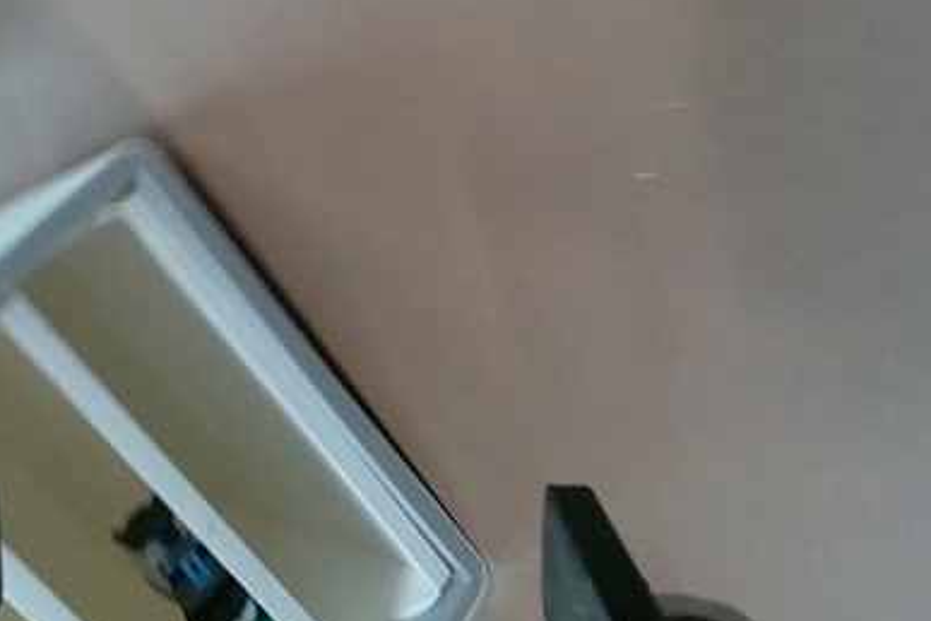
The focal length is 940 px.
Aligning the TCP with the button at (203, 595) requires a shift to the left.
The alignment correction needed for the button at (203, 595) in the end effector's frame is 0.045 m left and 0.138 m down.
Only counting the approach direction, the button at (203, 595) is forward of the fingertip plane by 0.229 m.
